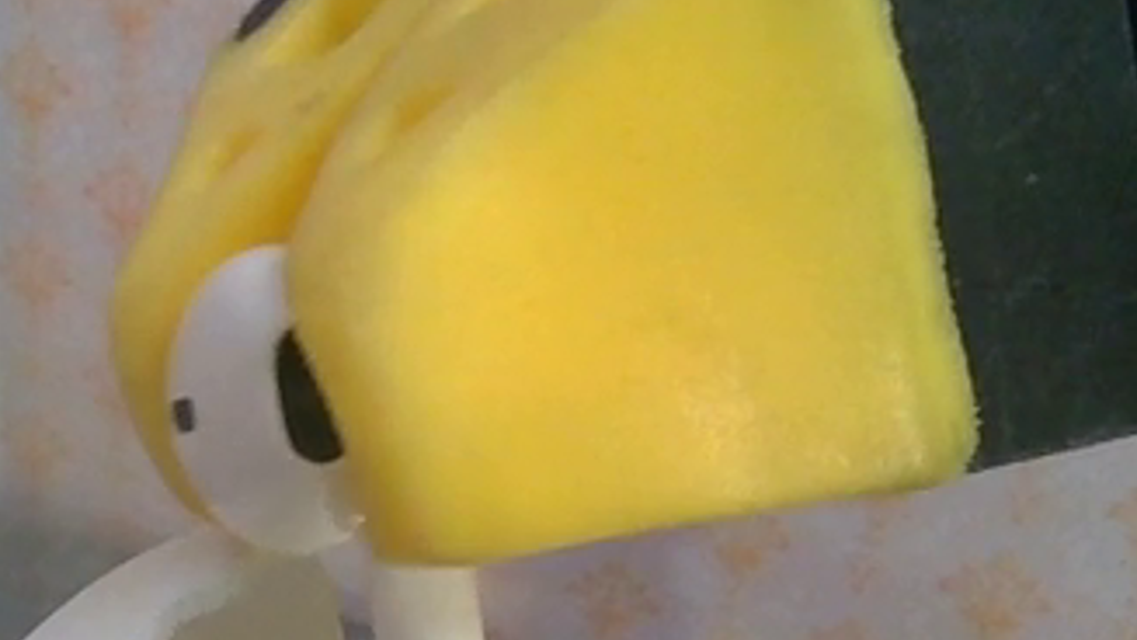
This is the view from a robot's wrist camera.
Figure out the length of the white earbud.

The longest side of the white earbud is approximately 0.6 inches.

